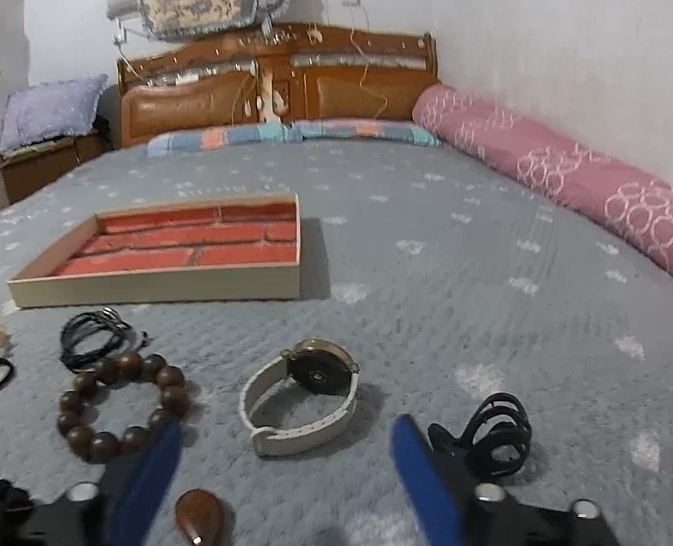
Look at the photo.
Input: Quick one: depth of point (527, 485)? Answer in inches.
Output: 6.1 in.
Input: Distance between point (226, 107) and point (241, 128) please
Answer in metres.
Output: My estimate is 0.352 m.
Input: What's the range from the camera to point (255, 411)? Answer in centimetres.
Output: Looks like 21.0 cm.
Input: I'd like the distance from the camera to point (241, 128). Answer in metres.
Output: Roughly 1.479 m from the viewpoint.
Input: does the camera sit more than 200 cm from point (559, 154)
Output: No
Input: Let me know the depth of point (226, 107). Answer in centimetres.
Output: That's 170.0 cm.
